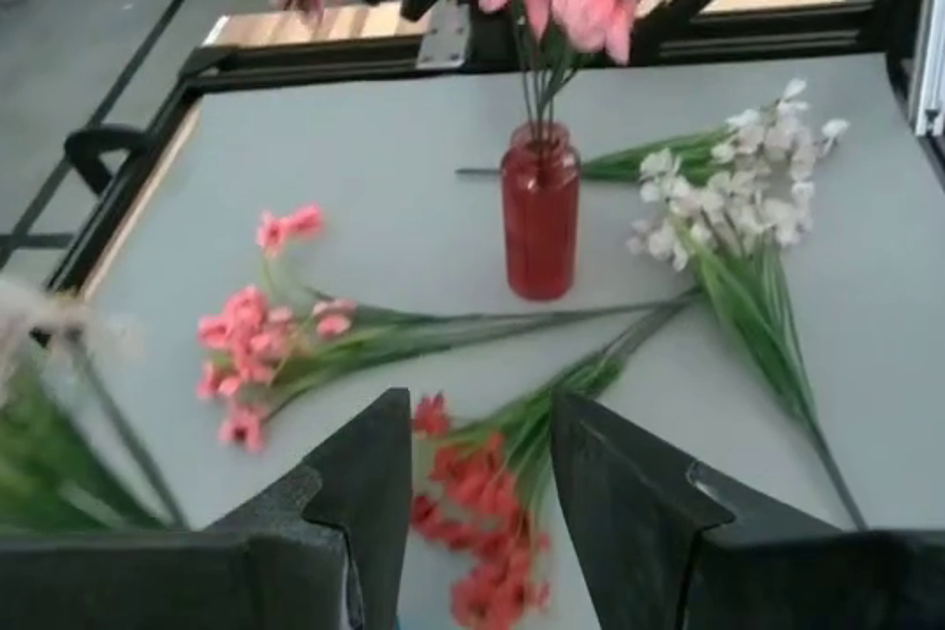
Q1. If a tool sweeps the red vase rightward in the camera image, does the red vase get closer to the pink flower at (x=335, y=322)?
A1. No

Q2. Cutting a strip off one side of this photo to lose the red vase but keep the pink flower at (x=335, y=322), which side should I cut, right or left?
A2. Right

